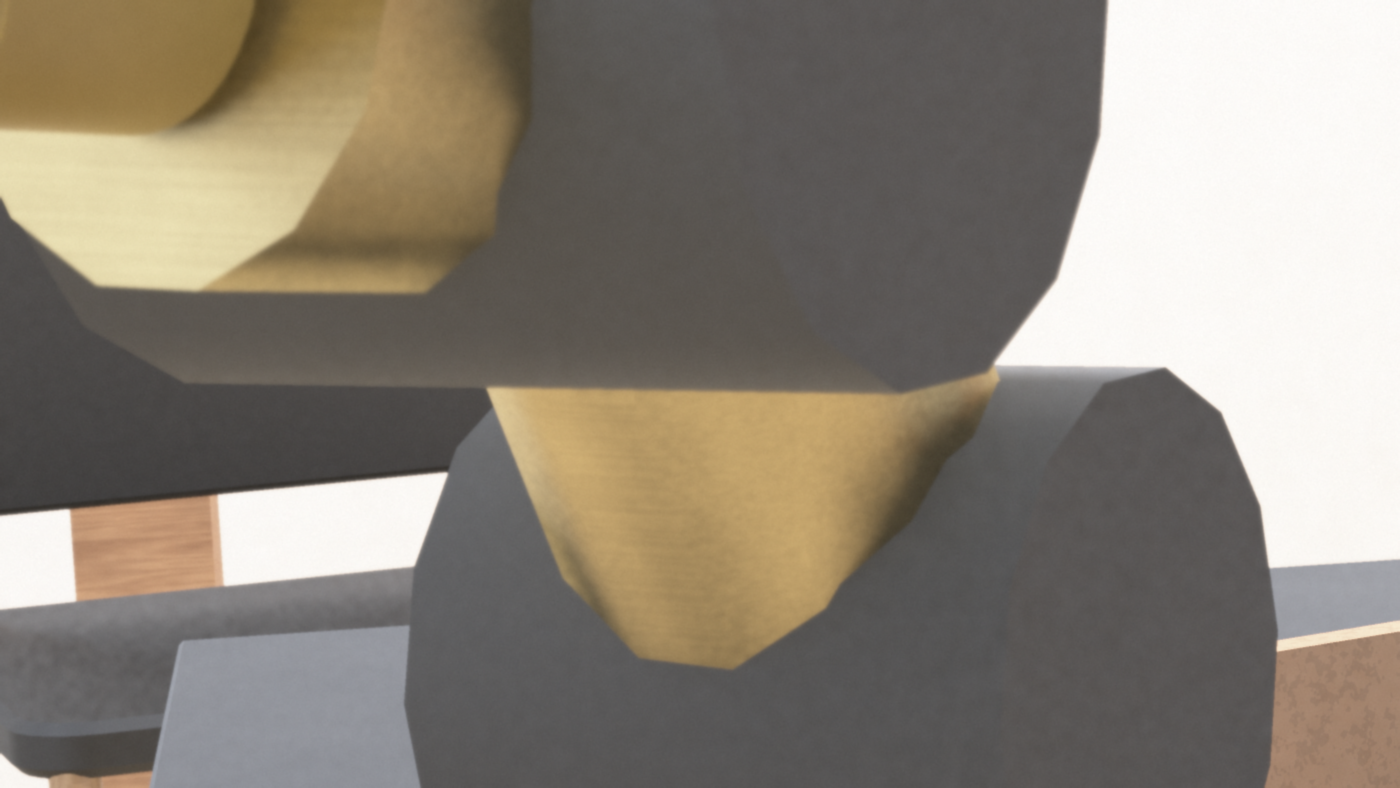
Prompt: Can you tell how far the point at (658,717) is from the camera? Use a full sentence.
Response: The point at (658,717) lies at roughly 72cm from the camera.

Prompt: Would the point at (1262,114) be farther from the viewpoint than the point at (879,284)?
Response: yes

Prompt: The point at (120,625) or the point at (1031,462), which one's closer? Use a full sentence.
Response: Looking at the point at (1031,462) and the point at (120,625), what sits nearer the lens is the point at (1031,462).

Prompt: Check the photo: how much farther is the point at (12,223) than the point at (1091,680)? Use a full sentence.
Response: The point at (12,223) sits deeper in the scene than the point at (1091,680), by 198cm.

